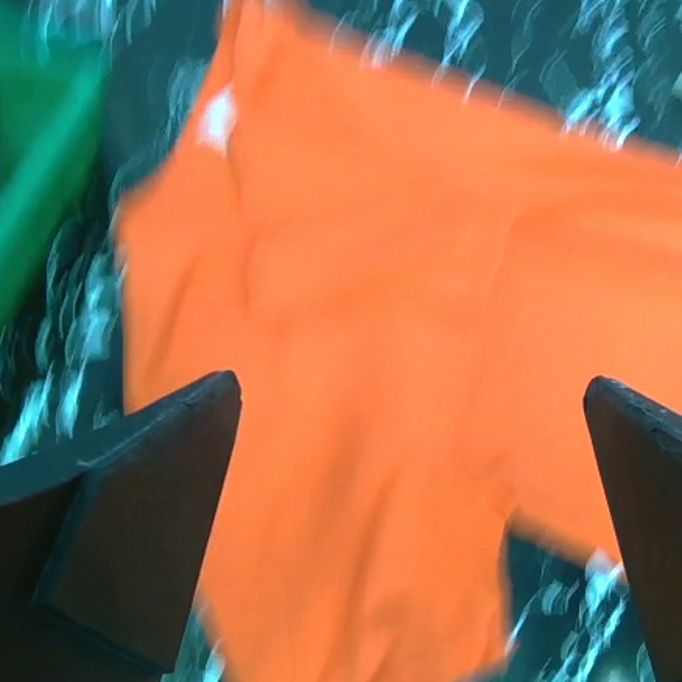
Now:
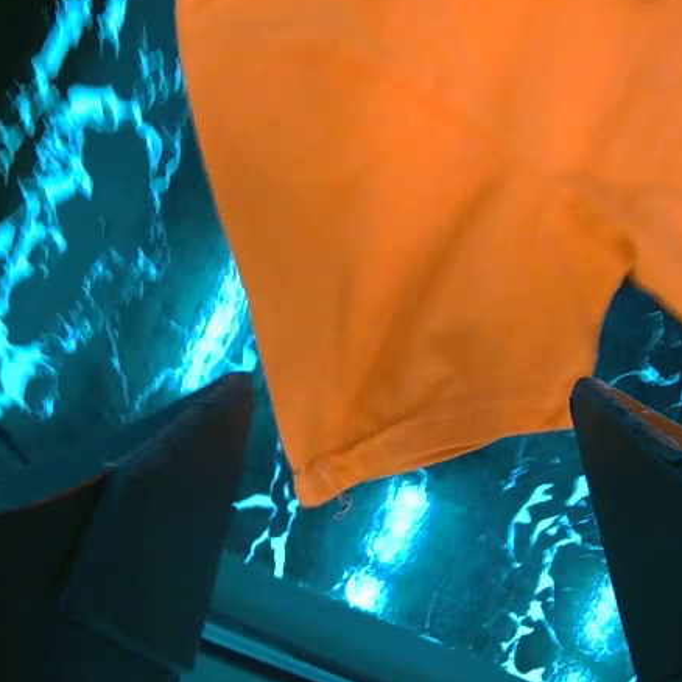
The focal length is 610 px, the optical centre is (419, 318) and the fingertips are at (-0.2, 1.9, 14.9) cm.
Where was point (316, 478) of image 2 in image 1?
out of view
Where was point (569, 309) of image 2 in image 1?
[472, 566]
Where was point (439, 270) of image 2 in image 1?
[370, 549]
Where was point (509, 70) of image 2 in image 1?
[384, 389]
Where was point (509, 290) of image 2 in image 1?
[425, 559]
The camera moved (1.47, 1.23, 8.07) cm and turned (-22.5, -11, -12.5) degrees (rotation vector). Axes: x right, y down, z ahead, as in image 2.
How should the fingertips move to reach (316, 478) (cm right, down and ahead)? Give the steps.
Same point in image 1: out of view, so can't triangulate
Depth ≈ 25.0 cm
Right of the camera = (x - centre x) * depth / focal length = (316 - 419) * 25.0 / 610 = -4.2 cm
Down from the camera = (y - centre y) * depth / focal length = (478 - 318) * 25.0 / 610 = 6.6 cm
Offset = (right, down, depth) - fingertips = (-4.2, 6.6, 25.0) - (-0.2, 1.9, 14.9) = (-4.0, 4.7, 10.1) cm
Between the fingers? no
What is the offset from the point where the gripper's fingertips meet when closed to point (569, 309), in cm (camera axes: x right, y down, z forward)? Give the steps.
Same point in image 1: (472, 566)
Lens distortion: small, but the point shifts too little to triangulate reliably
Depth ≈ 26.1 cm
Right of the camera = (x - centre x) * depth / focal length = (569 - 419) * 26.1 / 610 = 6.4 cm
Down from the camera = (y - centre y) * depth / focal length = (309 - 318) * 26.1 / 610 = -0.4 cm
Offset = (right, down, depth) - fingertips = (6.4, -0.4, 26.1) - (-0.2, 1.9, 14.9) = (6.6, -2.3, 11.2) cm
Between the fingers? no
